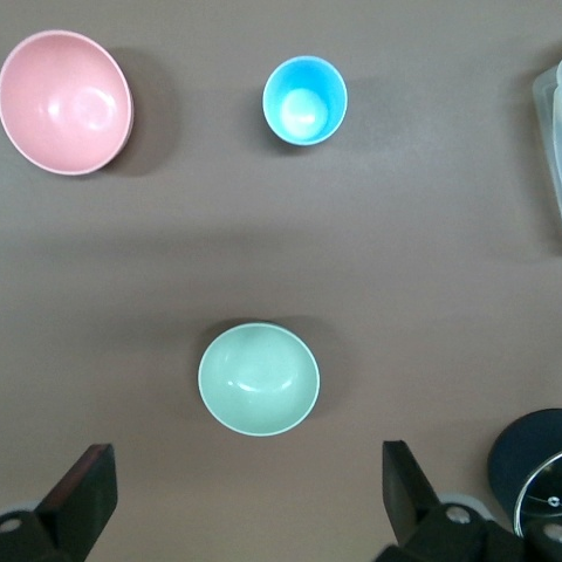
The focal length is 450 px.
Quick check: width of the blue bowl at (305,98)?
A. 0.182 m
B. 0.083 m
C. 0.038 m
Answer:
B
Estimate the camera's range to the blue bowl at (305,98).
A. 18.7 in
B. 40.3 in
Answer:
A
